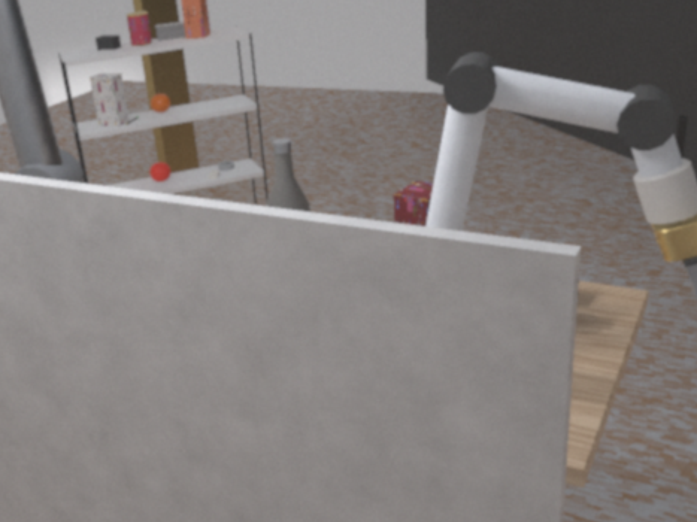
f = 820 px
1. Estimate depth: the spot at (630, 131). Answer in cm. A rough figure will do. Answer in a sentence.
From where the picture was taken, the spot at (630, 131) is about 105 centimeters away.
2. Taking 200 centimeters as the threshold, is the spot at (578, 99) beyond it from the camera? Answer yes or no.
No
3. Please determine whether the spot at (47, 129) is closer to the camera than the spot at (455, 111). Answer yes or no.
No
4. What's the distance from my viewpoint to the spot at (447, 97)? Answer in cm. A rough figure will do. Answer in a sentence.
From the look of it, the spot at (447, 97) is 107 centimeters from the camera.
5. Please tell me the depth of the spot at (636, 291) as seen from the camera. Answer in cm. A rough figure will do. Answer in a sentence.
The estimated depth of the spot at (636, 291) from the camera is 145 centimeters.
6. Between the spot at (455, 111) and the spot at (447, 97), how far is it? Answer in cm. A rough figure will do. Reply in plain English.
Straight-line distance, the spot at (447, 97) to the spot at (455, 111): 2 centimeters.
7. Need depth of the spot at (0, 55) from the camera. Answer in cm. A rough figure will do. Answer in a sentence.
Measured from the camera, the spot at (0, 55) is 143 centimeters away.
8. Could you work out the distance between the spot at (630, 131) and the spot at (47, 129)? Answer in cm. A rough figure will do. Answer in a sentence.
Taking depth into account, the spot at (630, 131) and the spot at (47, 129) are 104 centimeters apart.
